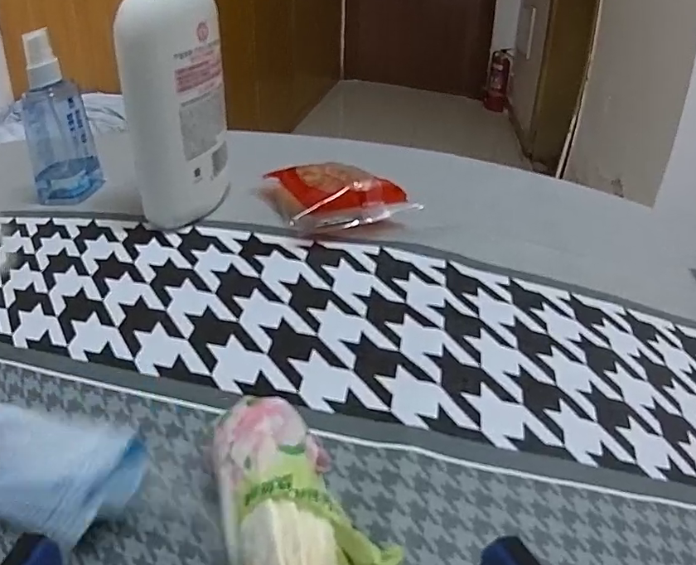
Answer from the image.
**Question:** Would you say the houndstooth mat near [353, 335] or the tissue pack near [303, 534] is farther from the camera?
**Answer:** houndstooth mat

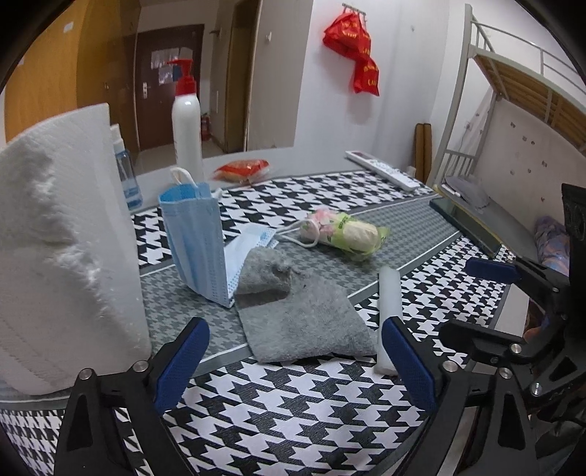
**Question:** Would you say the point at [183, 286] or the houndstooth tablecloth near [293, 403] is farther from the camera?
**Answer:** point at [183, 286]

